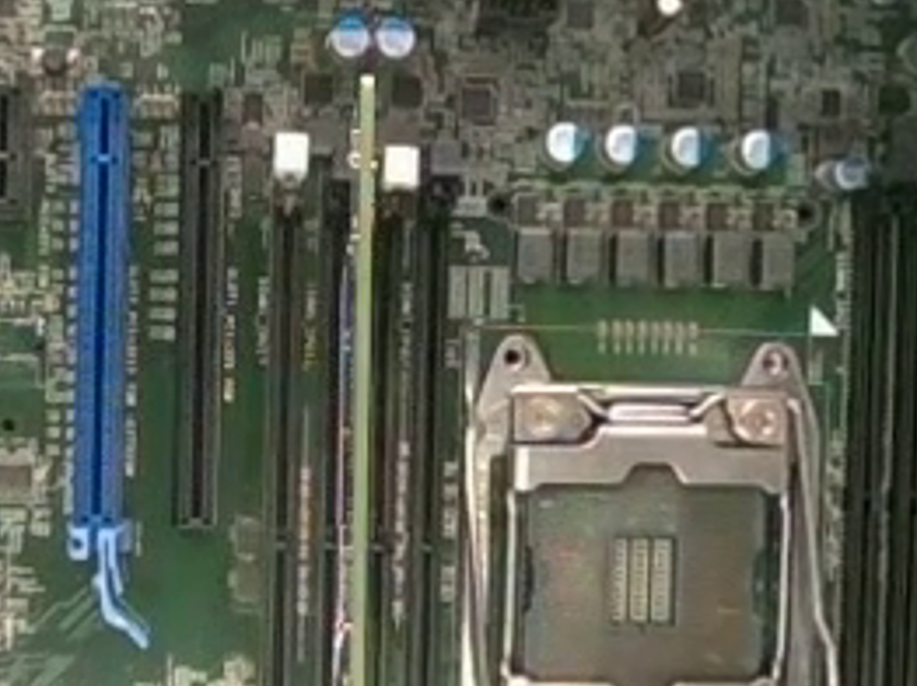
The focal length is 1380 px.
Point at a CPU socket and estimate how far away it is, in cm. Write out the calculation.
Location: (642, 614)
Opposite edges: (470, 577), (817, 577)
Span in the image = 817 − 470 = 347 px
Real span ≈ 7.5 cm
Distance from the camera = focal length × real span / span in the image = 1380 × 7.5 / 347 = 29.8 cm
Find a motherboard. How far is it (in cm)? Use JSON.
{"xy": [176, 355], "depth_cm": 29.2}
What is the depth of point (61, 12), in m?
0.291
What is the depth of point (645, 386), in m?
0.296
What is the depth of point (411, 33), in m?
0.286
